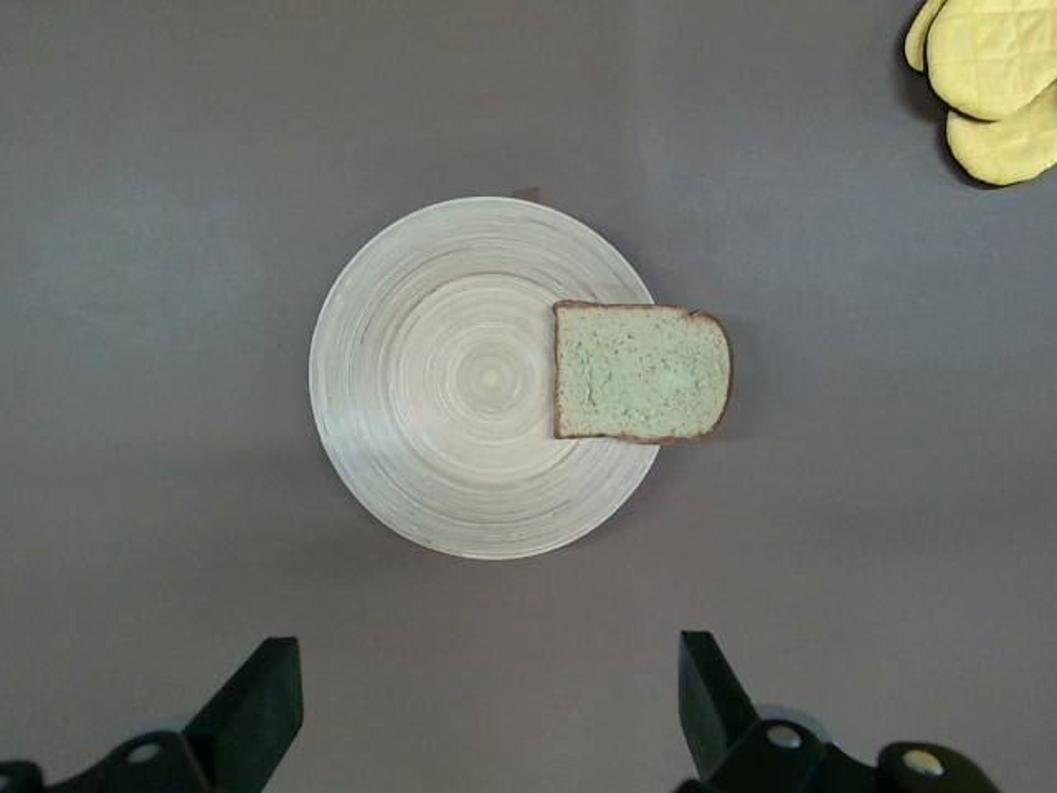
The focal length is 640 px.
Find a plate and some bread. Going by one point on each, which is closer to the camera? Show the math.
Plate: at (431, 364), depth: about 56.1 cm
Bread: at (639, 370), depth: about 50.8 cm
Depths: 50.8 < 56.1
Answer: bread
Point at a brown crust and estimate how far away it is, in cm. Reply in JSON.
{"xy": [691, 314], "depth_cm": 48.9}
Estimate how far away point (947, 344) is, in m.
0.546
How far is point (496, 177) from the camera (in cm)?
55.0
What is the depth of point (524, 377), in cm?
56.0
